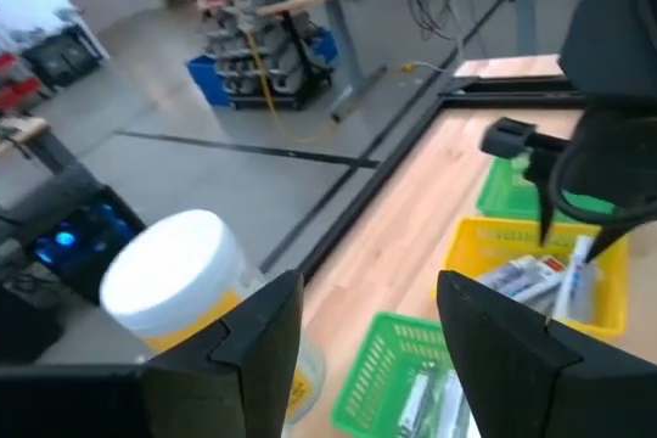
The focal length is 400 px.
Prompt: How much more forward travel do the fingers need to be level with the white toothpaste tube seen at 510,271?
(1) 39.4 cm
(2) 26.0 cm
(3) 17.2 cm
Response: (2) 26.0 cm

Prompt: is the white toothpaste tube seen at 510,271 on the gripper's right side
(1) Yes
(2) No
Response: (1) Yes

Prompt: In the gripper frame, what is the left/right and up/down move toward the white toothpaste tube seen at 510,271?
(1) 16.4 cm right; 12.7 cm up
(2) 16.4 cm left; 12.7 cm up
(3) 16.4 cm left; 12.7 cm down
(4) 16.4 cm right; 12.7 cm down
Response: (4) 16.4 cm right; 12.7 cm down

